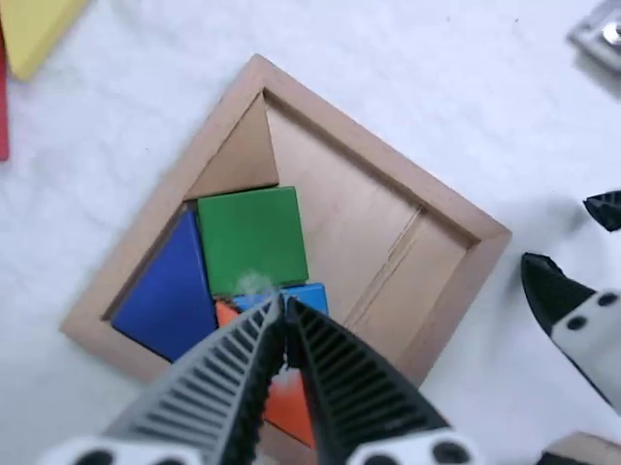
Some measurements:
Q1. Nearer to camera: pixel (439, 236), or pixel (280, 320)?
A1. pixel (280, 320)

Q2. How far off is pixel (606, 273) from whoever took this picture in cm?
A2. 16.8

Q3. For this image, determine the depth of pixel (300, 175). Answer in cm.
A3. 15.3

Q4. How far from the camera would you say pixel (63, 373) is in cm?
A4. 14.7

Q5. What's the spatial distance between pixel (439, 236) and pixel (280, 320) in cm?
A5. 7.0

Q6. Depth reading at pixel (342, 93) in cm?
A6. 15.5

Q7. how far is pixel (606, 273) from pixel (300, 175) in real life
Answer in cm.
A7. 12.3

